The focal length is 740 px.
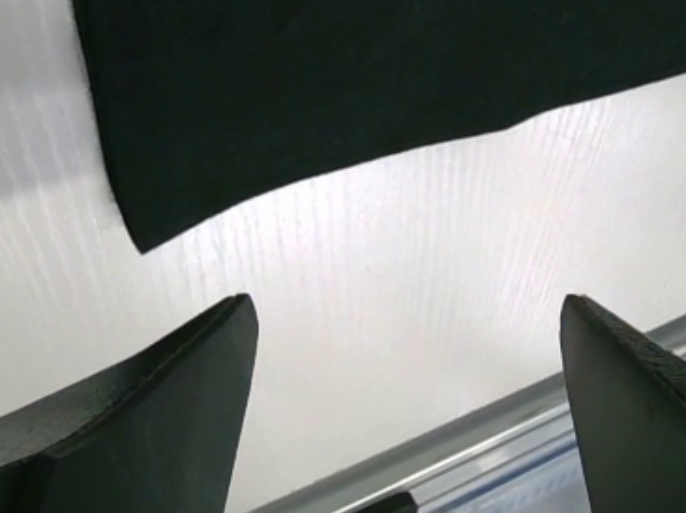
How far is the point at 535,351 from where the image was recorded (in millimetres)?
364

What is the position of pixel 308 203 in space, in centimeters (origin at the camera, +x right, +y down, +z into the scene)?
(-1.2, -1.6, 22.5)

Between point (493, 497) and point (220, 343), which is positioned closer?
point (220, 343)

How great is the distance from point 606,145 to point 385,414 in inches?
6.11

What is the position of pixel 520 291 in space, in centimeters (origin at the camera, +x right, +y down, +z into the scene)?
(7.6, 1.6, 31.8)

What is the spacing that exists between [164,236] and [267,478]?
0.538 feet

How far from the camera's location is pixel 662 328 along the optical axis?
1.394 feet

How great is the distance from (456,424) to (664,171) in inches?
6.48

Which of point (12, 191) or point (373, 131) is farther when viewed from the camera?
point (373, 131)

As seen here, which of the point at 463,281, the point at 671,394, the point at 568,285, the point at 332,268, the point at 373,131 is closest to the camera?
the point at 671,394

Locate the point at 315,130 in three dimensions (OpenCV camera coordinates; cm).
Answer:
(-0.9, -3.5, 20.5)

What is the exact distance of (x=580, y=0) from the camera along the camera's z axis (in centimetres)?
21.5

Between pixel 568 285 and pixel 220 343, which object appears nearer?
pixel 220 343

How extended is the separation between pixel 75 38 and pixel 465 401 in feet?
0.872

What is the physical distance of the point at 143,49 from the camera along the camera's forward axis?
0.167m

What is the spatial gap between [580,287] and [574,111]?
0.116m

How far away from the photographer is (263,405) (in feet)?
0.946

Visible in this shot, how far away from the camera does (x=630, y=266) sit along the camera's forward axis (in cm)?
35.2

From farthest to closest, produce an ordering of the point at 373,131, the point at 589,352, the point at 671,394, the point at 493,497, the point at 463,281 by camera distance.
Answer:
the point at 493,497
the point at 463,281
the point at 373,131
the point at 589,352
the point at 671,394

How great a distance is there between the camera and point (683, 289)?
1.314ft

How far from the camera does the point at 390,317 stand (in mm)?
286

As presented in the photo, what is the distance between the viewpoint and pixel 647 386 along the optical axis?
0.093m

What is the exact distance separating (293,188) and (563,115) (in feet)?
0.332
